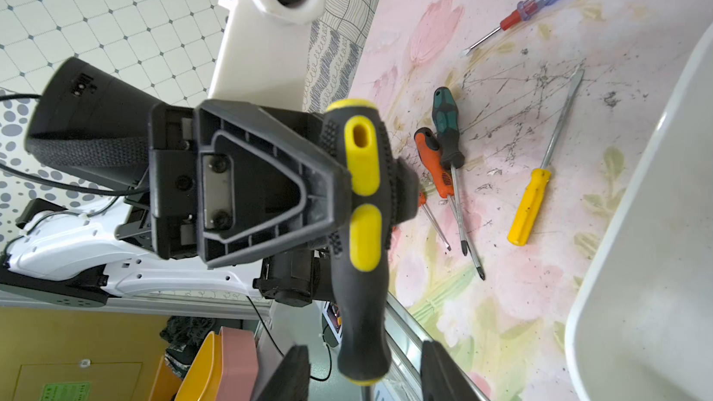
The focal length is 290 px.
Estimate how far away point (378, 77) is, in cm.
59.4
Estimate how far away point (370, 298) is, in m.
0.088
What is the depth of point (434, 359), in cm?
8.4
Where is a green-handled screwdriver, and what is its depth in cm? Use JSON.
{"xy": [445, 109], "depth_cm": 36.6}
